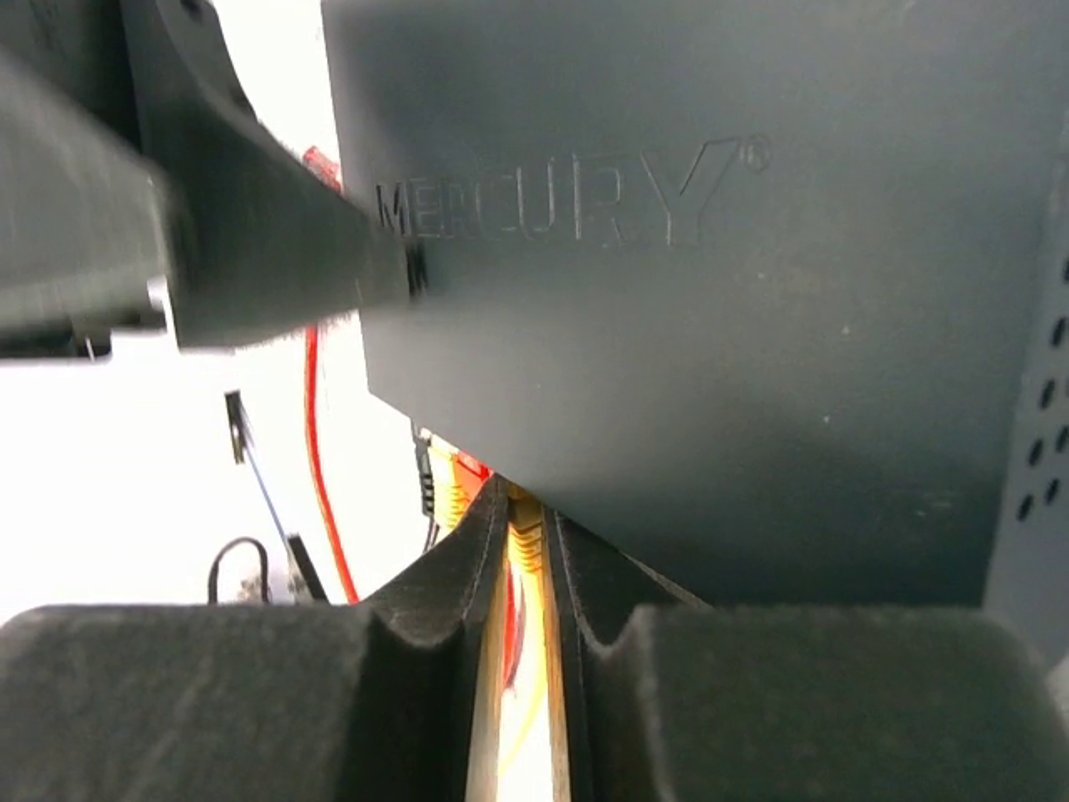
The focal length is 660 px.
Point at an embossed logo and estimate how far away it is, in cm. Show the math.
Position in the image: (603, 199)
Edge pixels: (571, 154), (580, 241)
Apparent size = √((580 - 571)² + (241 - 154)²) = 87 px
Actual size ≈ 1.1 cm
Distance = focal length · actual size / apparent size = 660 · 1.1 / 87 = 8.3 cm
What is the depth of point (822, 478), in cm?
6.8
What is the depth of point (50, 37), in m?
0.15
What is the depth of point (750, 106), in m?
0.06
